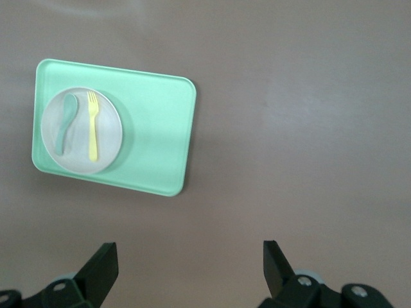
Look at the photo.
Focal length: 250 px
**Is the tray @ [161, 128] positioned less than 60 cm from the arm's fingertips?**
Yes.

